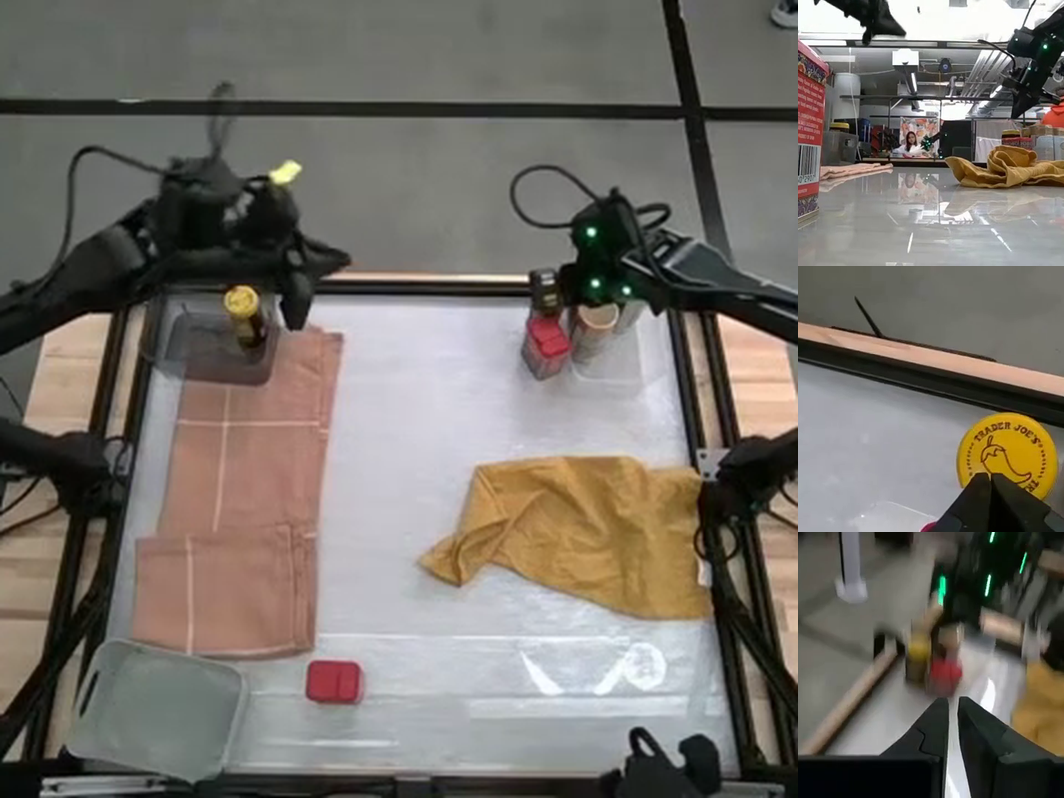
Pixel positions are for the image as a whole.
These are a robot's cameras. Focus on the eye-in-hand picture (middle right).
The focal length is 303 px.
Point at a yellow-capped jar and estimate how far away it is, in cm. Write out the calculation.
Position in the image: (1006, 454)
Edge pixels: (960, 445), (1057, 461)
Span in the image = sqrt((1057 - 960)**2 + (461 - 445)**2) = 98 px
Physical span ~ 4.7 cm
Distance = focal length * physical span / span in the image = 303 * 4.7 / 98 = 14.5 cm
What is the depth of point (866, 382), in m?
0.302
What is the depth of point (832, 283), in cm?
148.2
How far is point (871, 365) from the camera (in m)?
0.293
